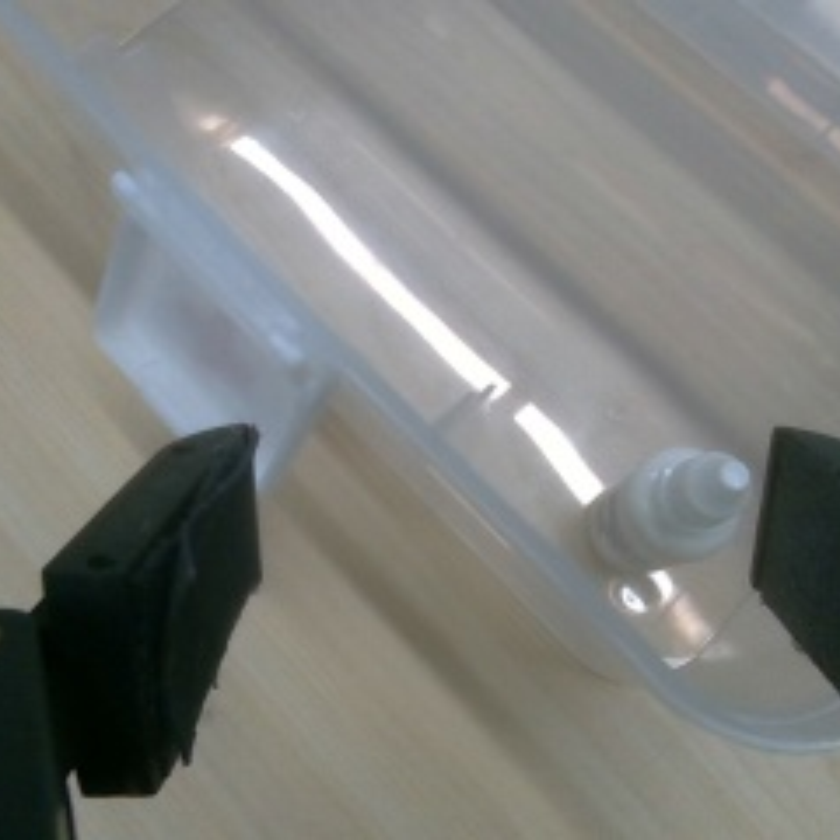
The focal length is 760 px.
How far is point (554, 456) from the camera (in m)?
0.255
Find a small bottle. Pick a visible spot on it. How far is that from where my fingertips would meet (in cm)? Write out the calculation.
Where the fingertips would meet: pixel (496, 464), depth ≈ 11.2 cm
Small bottle: pixel (666, 516), depth ≈ 19.0 cm
Ahead = object depth − fingertip depth = 19.0 − 11.2 = 7.8 cm
Right of the fingertips ≈ 4.9 cm
Down from the fingertips ≈ 1.8 cm
Distance = √(ahead² + right² + down²) = √(7.8² + 4.9² + 1.8²) = 9.4 cm
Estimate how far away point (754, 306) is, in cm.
27.2
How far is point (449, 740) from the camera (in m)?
0.230
